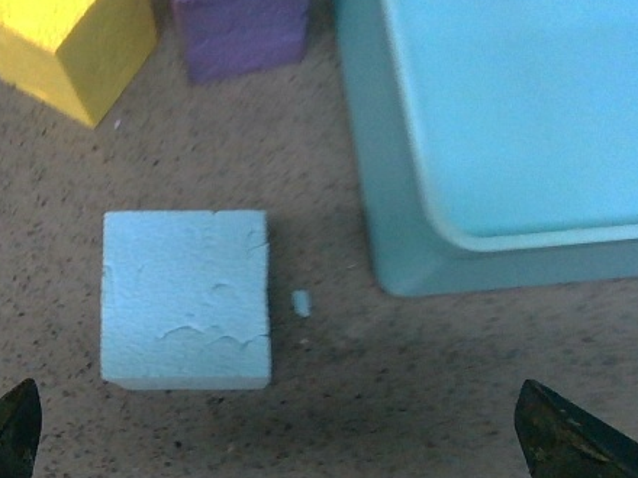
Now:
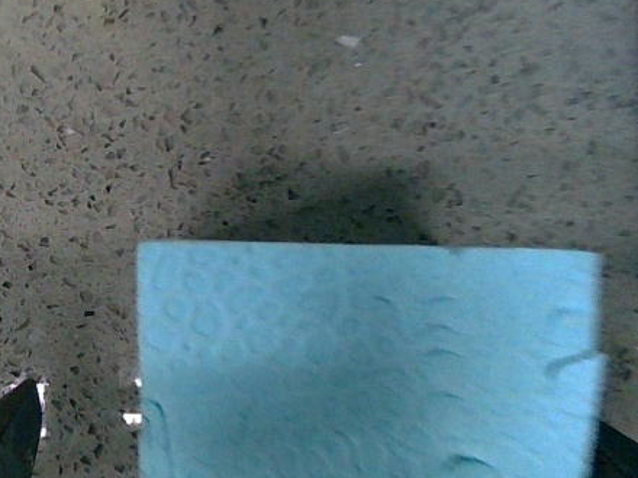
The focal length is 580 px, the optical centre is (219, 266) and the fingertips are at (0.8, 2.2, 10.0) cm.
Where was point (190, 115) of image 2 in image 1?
[142, 200]
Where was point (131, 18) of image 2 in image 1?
[115, 159]
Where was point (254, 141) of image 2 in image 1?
[173, 207]
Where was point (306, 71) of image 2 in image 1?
[197, 180]
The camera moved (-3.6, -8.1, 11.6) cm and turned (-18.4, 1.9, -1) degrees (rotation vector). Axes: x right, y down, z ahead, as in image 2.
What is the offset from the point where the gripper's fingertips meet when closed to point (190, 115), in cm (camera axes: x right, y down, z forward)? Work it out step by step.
Same point in image 1: (142, 200)
Lens distortion: small
Without the rotation = (142, 200) rotated by (18.4, -1.9, 1) degrees = (117, -6)
Disparity in y = -6 - 115 = -121 px
Pixels from centre = -6 - 266 = -272 px
Depth = (focal length * move down - pixels from centre * move ahead) / disparity = (580 * (-8.1) - (-272) * 11.6) / (-121) = (-4698 - (-3155.2)) / (-121) = -1542.8 / (-121) = 12.8 cm
Right of the camera = (x - centre x) * depth / focal length = (190 - 219) * 12.8 / 580 = -0.6 cm
Down from the camera = (y - centre y) * depth / focal length = (115 - 266) * 12.8 / 580 = -3.3 cm
Offset = (right, down, depth) - fingertips = (-0.6, -3.3, 12.8) - (0.8, 2.2, 10.0) = (-1.4, -5.5, 2.8) cm
Would the fingertips close on that exact spot? no
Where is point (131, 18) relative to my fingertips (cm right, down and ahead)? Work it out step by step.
Same point in image 1: (115, 159)
Lens distortion: small
Without the rotation = (115, 159) rotated by (18.4, -1.9, 1) degrees = (85, -58)
Disparity in y = -58 - 18 = -76 px
Pixels from centre = -58 - 266 = -324 px
Depth = (focal length * move down - pixels from centre * move ahead) / disparity = (580 * (-8.1) - (-324) * 11.6) / (-76) = (-4698 - (-3758.4)) / (-76) = -939.6 / (-76) = 12.4 cm
Right of the camera = (x - centre x) * depth / focal length = (131 - 219) * 12.4 / 580 = -1.9 cm
Down from the camera = (y - centre y) * depth / focal length = (18 - 266) * 12.4 / 580 = -5.3 cm
Offset = (right, down, depth) - fingertips = (-1.9, -5.3, 12.4) - (0.8, 2.2, 10.0) = (-2.7, -7.5, 2.4) cm
Would the fingertips close on that exact spot? no
